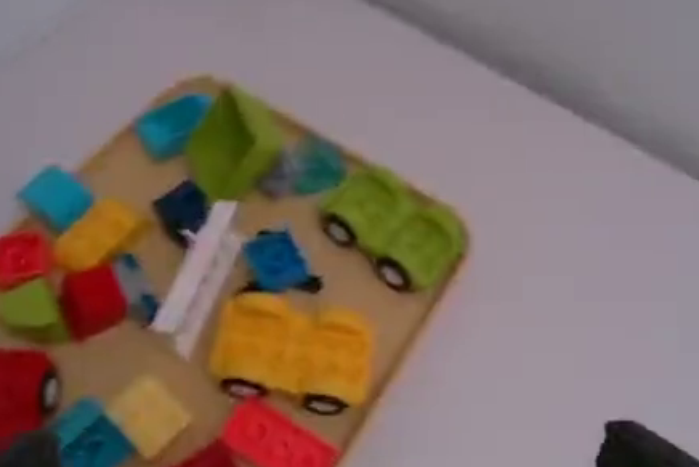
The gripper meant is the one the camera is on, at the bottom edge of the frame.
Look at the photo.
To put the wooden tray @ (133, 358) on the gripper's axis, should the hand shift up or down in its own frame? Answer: down
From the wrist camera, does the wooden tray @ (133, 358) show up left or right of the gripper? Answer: left
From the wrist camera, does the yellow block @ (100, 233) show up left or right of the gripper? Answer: left
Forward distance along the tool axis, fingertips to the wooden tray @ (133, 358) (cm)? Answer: 24.5 centimeters
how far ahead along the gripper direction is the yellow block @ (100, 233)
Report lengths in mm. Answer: 299 millimeters
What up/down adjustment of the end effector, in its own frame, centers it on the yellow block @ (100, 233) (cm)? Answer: 11.0 centimeters down
